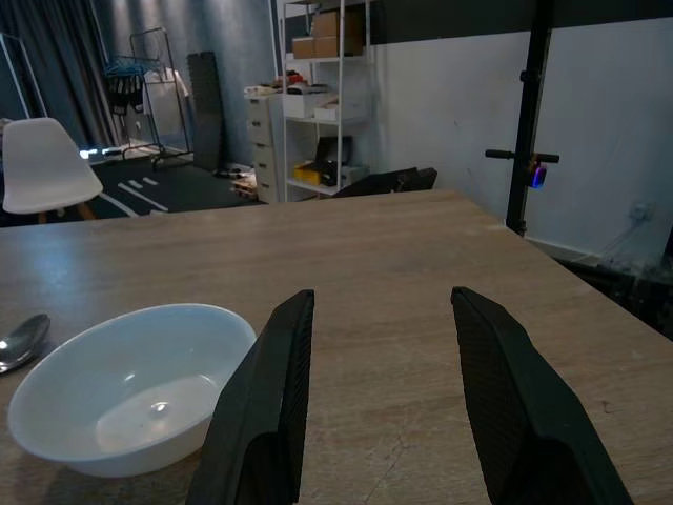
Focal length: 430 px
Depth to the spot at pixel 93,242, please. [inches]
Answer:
24.5 in
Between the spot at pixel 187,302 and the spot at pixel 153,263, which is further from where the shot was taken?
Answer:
the spot at pixel 153,263
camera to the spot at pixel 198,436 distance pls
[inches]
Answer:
9.3 in
